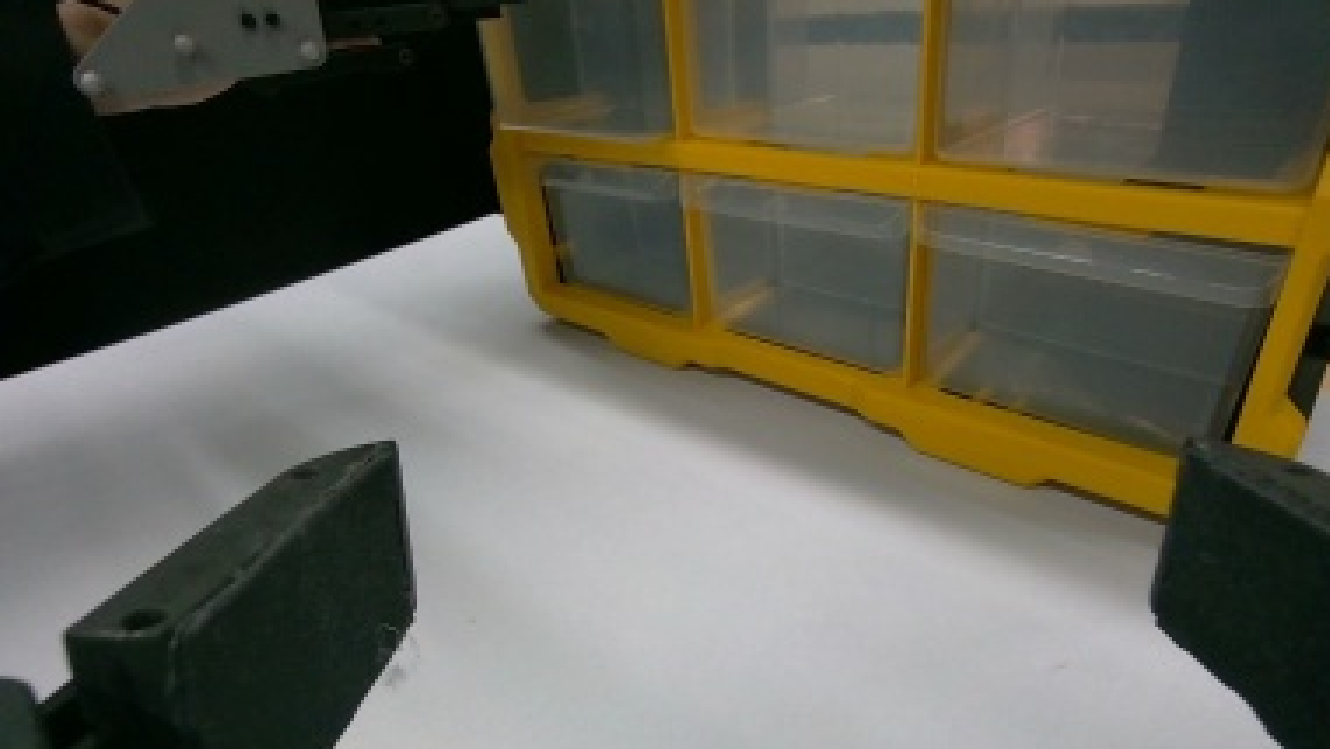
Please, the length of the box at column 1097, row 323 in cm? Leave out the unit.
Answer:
11
